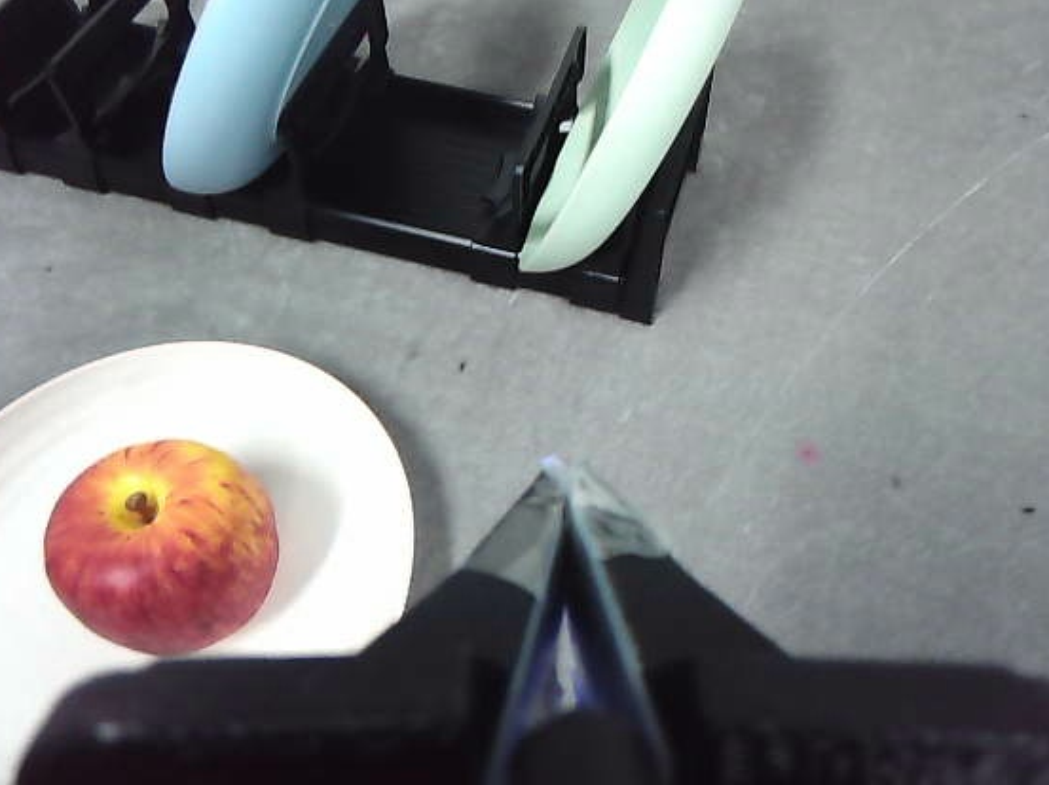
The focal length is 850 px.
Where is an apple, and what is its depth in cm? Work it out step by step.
Location: (160, 543)
Edges: (87, 469), (242, 624)
Span in the image = sqrt((242 - 87)^2 + (624 - 469)^2) = 219 px
Actual span: about 7.5 cm
Distance = focal length * actual span / span in the image = 850 * 7.5 / 219 = 29.1 cm
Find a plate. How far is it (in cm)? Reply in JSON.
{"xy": [327, 482], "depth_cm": 35.2}
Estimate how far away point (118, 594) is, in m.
0.266
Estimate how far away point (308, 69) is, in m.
0.386
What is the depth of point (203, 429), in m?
0.364
